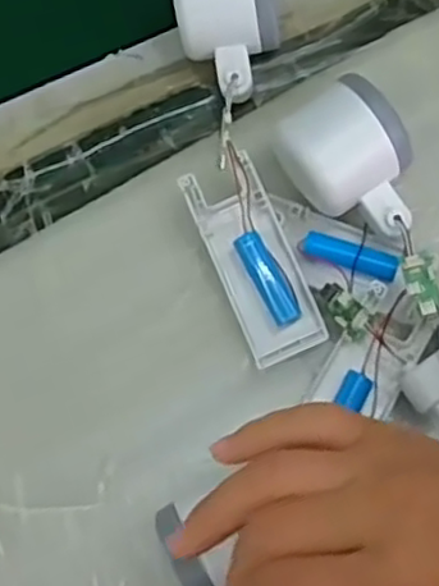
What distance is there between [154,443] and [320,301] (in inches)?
4.17

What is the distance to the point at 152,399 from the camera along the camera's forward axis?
1.321ft

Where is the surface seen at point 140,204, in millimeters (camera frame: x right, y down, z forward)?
(-42, -48, 424)

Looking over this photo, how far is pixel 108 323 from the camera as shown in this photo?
41.3 cm

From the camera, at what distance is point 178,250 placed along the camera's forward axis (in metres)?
0.415

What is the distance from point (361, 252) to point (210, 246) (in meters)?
0.078

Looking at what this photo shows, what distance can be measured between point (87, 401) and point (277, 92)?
0.198 metres

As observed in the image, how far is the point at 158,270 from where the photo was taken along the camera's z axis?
415 millimetres

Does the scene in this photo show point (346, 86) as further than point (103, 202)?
No

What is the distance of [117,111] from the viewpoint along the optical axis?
448mm

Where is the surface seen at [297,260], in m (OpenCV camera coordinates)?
(0.040, -0.017, 0.403)

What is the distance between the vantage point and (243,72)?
42.2 cm

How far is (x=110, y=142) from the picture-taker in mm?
446

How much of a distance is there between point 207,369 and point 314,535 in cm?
15.0

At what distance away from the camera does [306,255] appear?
0.405m

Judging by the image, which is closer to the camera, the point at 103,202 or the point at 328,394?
the point at 328,394

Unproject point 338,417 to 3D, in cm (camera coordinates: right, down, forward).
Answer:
(4.5, 4.6, 29.7)

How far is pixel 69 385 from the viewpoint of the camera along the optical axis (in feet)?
1.341

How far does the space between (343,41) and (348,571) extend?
30.5cm

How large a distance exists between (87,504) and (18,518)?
0.032m

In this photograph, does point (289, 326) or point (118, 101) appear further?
point (118, 101)
